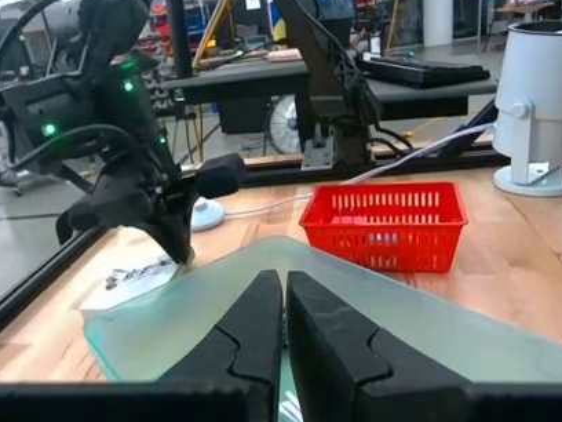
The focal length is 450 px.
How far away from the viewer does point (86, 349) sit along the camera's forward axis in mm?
381

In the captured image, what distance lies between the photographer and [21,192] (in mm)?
3598

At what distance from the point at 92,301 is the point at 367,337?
1.463ft

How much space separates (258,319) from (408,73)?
1.110 m

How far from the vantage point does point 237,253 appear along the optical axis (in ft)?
1.684

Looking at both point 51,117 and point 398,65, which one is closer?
point 51,117

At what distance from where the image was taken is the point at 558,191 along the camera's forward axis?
569 millimetres

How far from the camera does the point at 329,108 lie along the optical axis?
0.669m

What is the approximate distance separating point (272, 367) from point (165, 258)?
492 millimetres

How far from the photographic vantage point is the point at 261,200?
2.249 ft

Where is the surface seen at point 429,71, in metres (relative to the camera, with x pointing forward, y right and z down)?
(1.044, 0.335, -0.318)

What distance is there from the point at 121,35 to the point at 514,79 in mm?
449

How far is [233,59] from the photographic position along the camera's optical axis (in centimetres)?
130.4

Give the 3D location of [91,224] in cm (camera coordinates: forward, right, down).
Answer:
(43.9, -19.3, 1.3)

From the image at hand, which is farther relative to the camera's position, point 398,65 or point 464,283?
point 398,65

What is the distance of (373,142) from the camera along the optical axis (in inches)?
29.62

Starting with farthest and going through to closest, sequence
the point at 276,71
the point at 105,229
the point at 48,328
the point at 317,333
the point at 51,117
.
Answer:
the point at 276,71 > the point at 105,229 > the point at 48,328 > the point at 51,117 > the point at 317,333

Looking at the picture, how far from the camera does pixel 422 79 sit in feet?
3.450

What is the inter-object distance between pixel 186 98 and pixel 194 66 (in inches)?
3.85

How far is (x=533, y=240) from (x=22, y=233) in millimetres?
2994

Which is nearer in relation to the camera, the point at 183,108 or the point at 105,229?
the point at 105,229

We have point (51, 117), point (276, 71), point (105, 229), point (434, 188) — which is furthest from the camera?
point (276, 71)

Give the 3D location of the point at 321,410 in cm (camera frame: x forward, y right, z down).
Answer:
(7.5, 0.7, 3.3)
